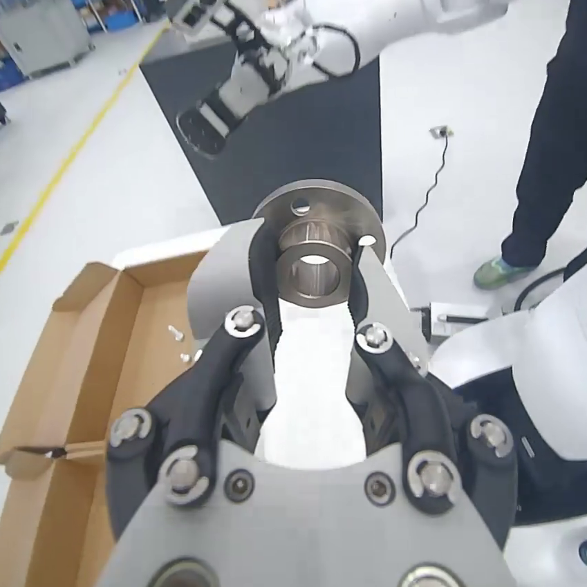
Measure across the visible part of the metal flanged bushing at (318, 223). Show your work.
True size ~ 5.1 cm
Opposite edges: (305, 180), (344, 301)
Size in the image = sqrt((344 - 305)**2 + (301 - 180)**2) = 127 px
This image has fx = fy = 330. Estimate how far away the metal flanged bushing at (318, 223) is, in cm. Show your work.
Depth = focal length * true size / size in the image = 330 * 5.1 / 127 = 13.3 cm
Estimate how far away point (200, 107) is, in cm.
37.3
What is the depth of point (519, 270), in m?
1.248
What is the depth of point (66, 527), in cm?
39.5
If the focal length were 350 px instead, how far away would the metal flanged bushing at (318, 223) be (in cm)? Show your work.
Depth = focal length * true size / size in the image = 350 * 5.1 / 127 = 14.1 cm
